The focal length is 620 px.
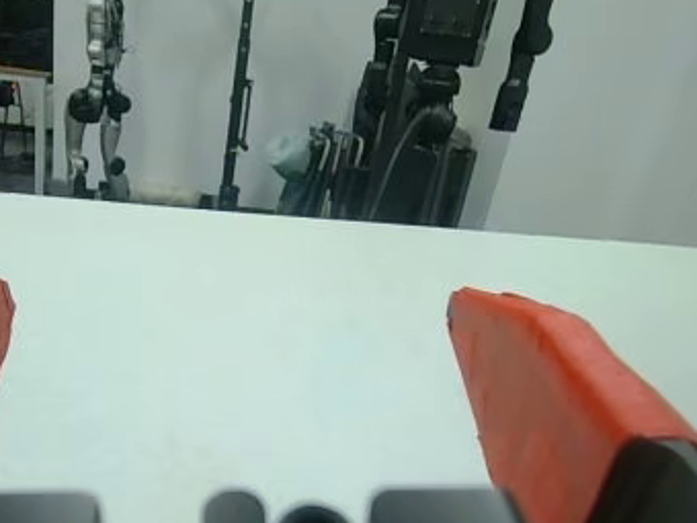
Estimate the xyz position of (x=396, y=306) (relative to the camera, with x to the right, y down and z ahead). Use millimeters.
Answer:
(35, 34, 470)

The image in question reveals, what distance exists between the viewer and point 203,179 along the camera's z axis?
9.886 ft

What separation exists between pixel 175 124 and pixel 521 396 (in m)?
2.994

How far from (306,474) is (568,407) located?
0.168 m

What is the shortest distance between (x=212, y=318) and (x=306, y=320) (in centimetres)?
6.3

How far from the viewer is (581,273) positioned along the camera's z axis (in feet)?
2.183

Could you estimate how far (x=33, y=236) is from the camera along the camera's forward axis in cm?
47.7

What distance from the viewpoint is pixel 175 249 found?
51.6cm

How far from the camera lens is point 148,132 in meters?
2.895

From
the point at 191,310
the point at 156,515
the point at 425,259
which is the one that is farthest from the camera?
the point at 425,259

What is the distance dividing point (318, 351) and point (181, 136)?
275.5cm

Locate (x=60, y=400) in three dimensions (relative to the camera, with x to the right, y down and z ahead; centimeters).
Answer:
(-12.7, 6.1, 25.3)

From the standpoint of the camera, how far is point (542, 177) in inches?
93.13

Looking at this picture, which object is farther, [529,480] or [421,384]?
[421,384]

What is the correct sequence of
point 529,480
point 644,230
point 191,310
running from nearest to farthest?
point 529,480 → point 191,310 → point 644,230

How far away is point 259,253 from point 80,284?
18.2cm

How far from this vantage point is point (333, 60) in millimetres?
3030

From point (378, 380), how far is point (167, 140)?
2.792 metres

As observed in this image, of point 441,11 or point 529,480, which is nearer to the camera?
point 529,480

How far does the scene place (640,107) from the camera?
8.006ft

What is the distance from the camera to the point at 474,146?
7.822 ft

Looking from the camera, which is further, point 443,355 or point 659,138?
point 659,138

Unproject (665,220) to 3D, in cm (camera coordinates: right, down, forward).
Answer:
(116.2, -13.5, 260.3)
